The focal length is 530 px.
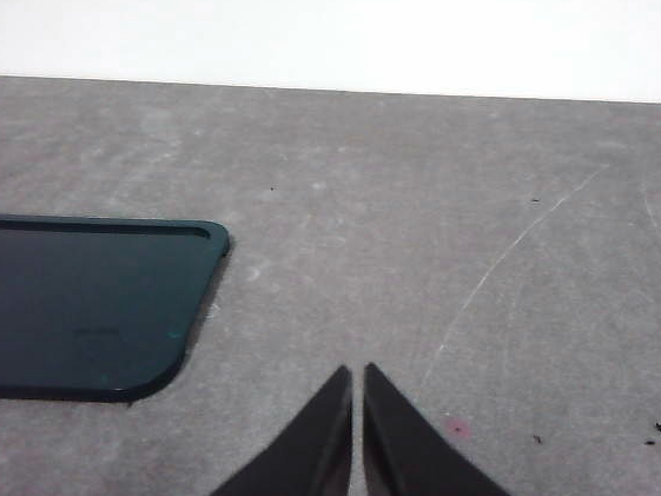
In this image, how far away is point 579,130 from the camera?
1.922 feet

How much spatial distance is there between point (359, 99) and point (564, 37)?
0.256 m

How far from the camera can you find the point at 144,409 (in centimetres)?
25.9

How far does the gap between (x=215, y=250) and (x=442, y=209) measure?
0.607 feet

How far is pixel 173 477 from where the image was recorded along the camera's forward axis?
0.228 meters

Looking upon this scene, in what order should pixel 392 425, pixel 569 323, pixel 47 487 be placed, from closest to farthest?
pixel 392 425
pixel 47 487
pixel 569 323

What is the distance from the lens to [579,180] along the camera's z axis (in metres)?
0.477

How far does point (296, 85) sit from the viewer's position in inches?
27.16

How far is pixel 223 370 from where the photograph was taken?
0.920 feet

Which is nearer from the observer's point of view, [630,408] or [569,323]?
[630,408]

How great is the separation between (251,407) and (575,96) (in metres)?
0.602

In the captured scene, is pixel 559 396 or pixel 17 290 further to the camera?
pixel 17 290

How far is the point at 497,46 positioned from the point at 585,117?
135 mm

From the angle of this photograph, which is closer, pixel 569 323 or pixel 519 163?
pixel 569 323

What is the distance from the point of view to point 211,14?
653 mm

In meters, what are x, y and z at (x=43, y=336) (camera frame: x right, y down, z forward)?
(-0.156, 0.048, 0.297)

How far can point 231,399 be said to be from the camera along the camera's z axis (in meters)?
0.263

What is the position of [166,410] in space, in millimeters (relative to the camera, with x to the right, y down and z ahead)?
(-78, 78, 258)

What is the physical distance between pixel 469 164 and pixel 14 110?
1.632ft

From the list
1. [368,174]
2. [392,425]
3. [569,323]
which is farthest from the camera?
[368,174]

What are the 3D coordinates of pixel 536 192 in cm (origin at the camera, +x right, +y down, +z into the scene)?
(18.0, -4.8, 45.7)

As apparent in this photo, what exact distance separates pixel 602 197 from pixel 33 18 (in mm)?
681

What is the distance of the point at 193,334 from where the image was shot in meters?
0.304
